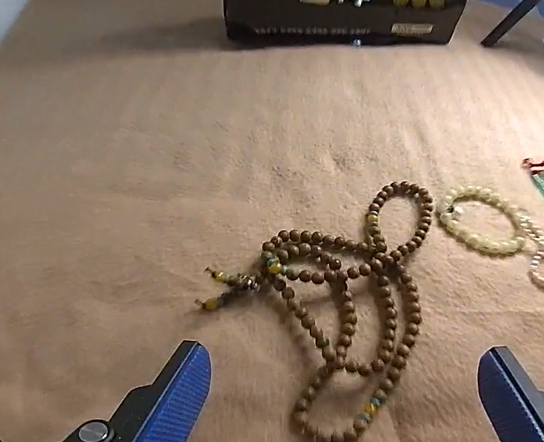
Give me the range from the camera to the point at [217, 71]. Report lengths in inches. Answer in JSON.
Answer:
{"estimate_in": 13.1}
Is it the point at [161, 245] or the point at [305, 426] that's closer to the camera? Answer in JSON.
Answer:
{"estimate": "point at [305, 426]"}
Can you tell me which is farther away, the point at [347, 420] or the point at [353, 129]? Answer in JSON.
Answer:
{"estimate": "point at [353, 129]"}
